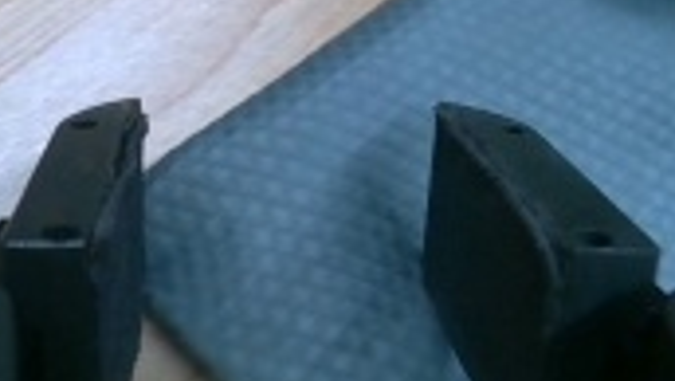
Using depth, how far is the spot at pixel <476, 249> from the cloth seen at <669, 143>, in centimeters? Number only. 4.6
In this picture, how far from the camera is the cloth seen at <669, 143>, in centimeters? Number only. 11.9
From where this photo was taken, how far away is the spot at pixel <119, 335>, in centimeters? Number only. 7.9
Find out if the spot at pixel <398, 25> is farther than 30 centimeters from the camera No
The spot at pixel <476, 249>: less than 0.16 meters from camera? Yes
